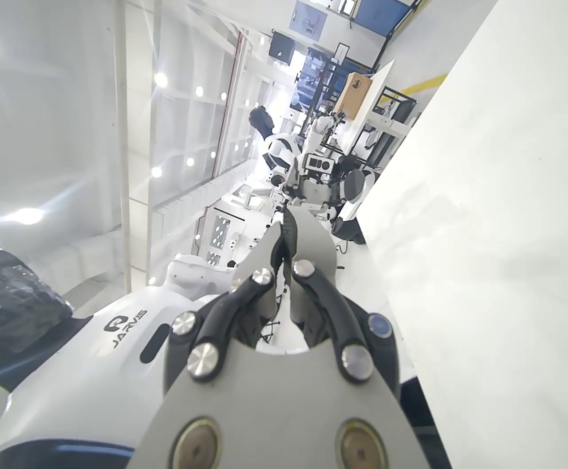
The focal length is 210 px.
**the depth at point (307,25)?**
396.0 centimetres

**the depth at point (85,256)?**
391.3 centimetres

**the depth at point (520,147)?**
25.2 centimetres

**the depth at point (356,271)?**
202.1 centimetres

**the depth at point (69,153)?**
314.6 centimetres

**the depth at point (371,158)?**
220.3 centimetres

